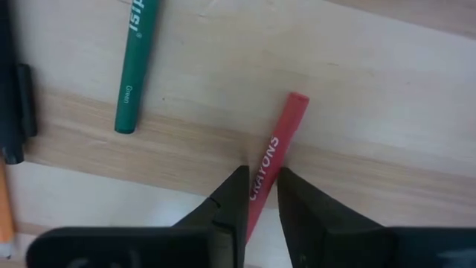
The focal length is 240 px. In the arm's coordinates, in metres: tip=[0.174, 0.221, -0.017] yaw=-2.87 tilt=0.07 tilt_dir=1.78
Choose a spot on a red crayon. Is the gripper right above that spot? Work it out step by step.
Red crayon: at (271, 161)
Going straight down, the gripper lands at: (262, 177)
Offset right in the picture ≈ 0.004 m
Offset up in the picture ≈ 0.009 m
Picture right, in the arm's axes = (cos(yaw), sin(yaw)) = (cos(-2.87), sin(-2.87)) = (-0.963, -0.268)
Picture up, in the arm's axes = (-sin(yaw), cos(yaw)) = (0.268, -0.963)
Move = offset right × picture right + offset up × picture up = 0.004 × (-0.963, -0.268) + 0.009 × (0.268, -0.963) = (-0.001, -0.010) m
Goal = tip + move = (0.174, 0.221) + (-0.001, -0.010) = (0.173, 0.211) m
Distance to move = √((-0.001)² + (-0.010)²) = 0.010 m
Lined up (within 0.02 m)? 0.010 < 0.02, so yes
